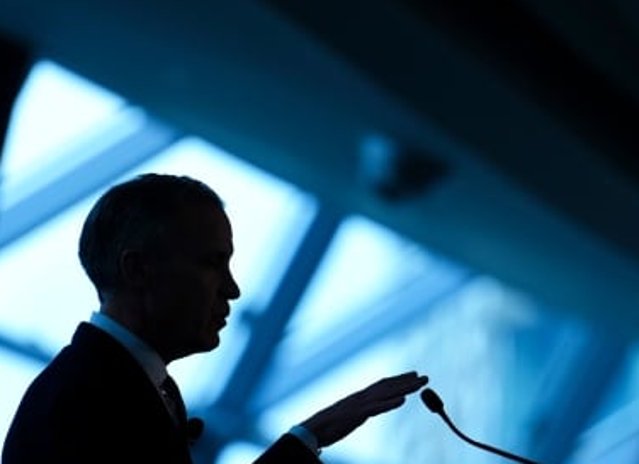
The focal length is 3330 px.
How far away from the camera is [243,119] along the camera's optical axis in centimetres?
1561

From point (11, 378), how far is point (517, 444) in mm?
7262

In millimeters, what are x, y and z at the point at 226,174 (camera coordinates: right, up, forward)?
(-532, 332, 19217)

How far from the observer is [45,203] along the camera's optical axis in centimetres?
1798

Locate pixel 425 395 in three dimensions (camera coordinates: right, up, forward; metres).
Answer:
(0.18, -0.28, 5.64)

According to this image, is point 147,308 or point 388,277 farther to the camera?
point 388,277

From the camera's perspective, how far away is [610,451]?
25519 mm

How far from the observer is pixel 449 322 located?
22857 mm

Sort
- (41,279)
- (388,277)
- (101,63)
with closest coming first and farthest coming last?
(101,63)
(41,279)
(388,277)

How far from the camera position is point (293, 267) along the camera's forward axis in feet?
65.3

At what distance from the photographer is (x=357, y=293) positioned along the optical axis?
21194 millimetres

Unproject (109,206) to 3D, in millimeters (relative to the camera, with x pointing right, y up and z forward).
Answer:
(-338, 41, 5400)

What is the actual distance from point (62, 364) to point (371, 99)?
9.32m

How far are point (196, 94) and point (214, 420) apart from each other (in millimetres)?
4905

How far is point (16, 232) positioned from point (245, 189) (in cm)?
213

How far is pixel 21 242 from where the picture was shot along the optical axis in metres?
17.9

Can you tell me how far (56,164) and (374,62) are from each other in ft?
14.7

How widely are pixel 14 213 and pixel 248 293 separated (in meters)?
2.39

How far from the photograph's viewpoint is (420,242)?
18.5 meters

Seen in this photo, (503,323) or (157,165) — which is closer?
(157,165)

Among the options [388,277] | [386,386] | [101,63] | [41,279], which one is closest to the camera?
[386,386]

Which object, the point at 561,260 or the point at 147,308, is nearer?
the point at 147,308

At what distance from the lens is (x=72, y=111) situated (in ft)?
59.7
